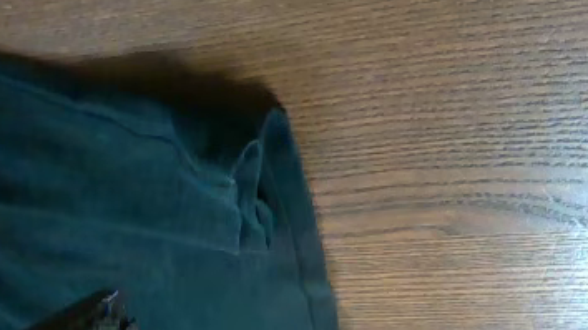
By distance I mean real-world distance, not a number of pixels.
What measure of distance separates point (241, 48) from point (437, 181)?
0.079 metres

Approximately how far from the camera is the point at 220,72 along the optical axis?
0.604 ft

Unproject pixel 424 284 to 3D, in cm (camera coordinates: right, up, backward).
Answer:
(5.0, -4.6, -20.5)

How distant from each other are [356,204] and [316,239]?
2.2 centimetres

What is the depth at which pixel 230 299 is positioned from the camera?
23.3 cm

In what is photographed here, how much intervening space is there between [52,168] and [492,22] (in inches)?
6.77

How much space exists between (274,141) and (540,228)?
9.7cm

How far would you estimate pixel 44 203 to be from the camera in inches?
9.21

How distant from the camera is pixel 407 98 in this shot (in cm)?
17.0

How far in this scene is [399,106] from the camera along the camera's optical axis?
17.2 cm

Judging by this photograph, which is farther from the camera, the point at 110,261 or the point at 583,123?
the point at 110,261

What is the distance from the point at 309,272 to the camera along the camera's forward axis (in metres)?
0.216

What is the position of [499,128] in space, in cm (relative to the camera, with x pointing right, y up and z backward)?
(6.6, 1.2, -16.6)

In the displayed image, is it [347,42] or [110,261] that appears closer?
[347,42]

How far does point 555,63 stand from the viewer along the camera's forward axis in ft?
0.494

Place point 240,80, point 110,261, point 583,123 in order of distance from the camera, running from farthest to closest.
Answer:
point 110,261, point 240,80, point 583,123

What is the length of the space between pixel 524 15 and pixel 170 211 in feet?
0.479

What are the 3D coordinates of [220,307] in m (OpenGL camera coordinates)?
(-0.029, -0.059, -0.237)

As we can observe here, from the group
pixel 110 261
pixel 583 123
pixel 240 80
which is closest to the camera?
pixel 583 123

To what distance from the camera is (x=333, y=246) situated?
207 mm

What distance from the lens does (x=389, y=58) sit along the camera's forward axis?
0.165m

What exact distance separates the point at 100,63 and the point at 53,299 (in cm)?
12.2
